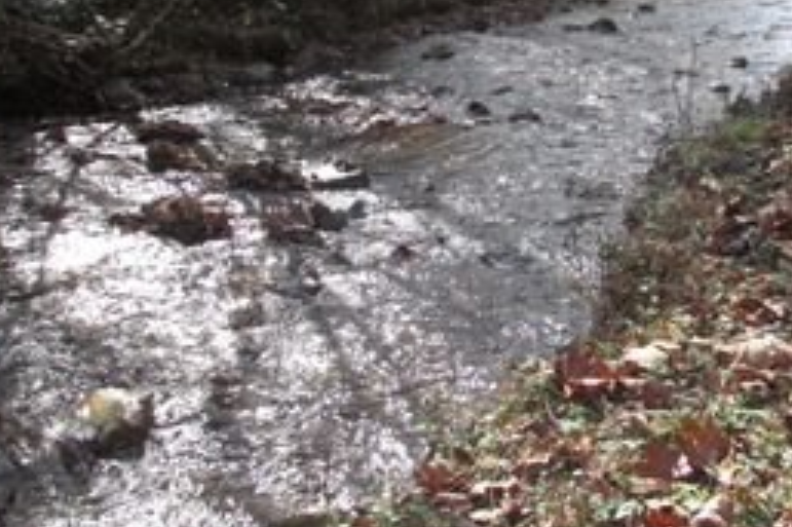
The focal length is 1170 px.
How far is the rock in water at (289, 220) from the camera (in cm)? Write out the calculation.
Endpoints: (263, 223), (314, 223)
Physical span ≈ 29.5 cm
Span in pixels = 314 - 263 = 51 px
Depth = focal length × physical span / span in pixels = 1170 × 29.5 / 51 = 676.8 cm
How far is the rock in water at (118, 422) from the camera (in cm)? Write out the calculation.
Endpoints: (83, 422), (154, 422)
Physical span ≈ 27.1 cm
Span in pixels = 154 - 83 = 71 px
Depth = focal length × physical span / span in pixels = 1170 × 27.1 / 71 = 446.6 cm
